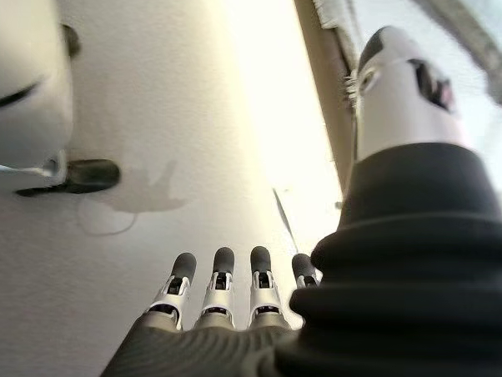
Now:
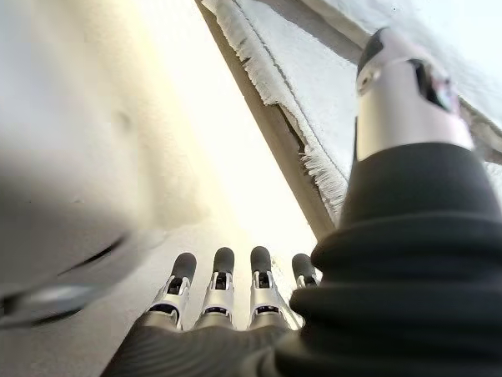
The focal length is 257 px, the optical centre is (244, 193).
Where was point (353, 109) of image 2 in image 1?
hidden
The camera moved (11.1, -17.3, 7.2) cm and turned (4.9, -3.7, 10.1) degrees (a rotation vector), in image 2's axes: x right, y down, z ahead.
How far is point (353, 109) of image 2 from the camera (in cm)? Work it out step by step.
In image 1: hidden, so can't triangulate
Estimated depth: about 44.4 cm
